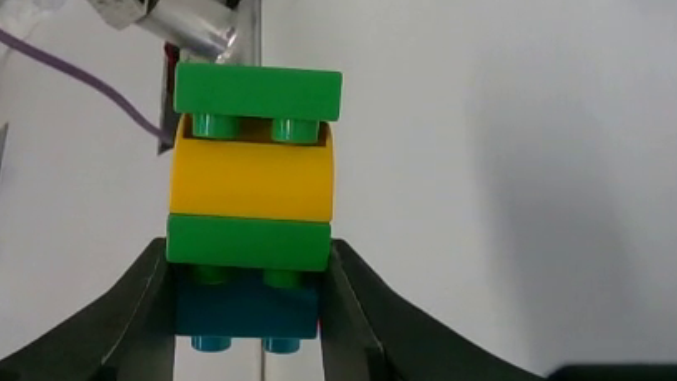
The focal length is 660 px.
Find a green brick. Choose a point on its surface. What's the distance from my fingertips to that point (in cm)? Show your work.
Where the fingertips would meet: at (249, 256), depth ≈ 14.9 cm
Green brick: at (200, 240), depth ≈ 12.6 cm
Ahead = object depth − fingertip depth = 12.6 − 14.9 = -2.3 cm
Right of the fingertips ≈ -0.9 cm
Down from the fingertips ≈ -0.6 cm
Total distance = √(ahead² + right² + down²) = √((-2.3)² + (-0.9)² + (-0.6)²) = 2.5 cm
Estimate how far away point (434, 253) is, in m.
0.36
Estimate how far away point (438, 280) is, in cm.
35.1
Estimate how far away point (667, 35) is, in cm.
30.0
